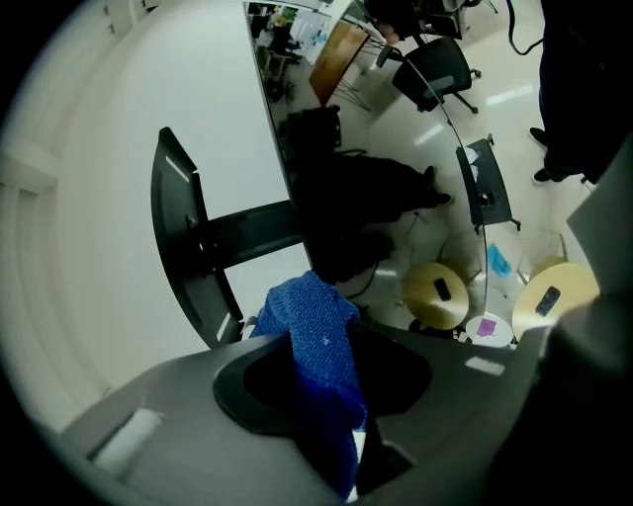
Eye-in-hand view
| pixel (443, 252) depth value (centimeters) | 129.3 |
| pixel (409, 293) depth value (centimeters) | 110.4 |
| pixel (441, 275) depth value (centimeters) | 84.5 |
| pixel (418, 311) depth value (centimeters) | 105.7 |
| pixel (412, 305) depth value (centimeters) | 110.2 |
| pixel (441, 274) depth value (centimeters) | 84.6 |
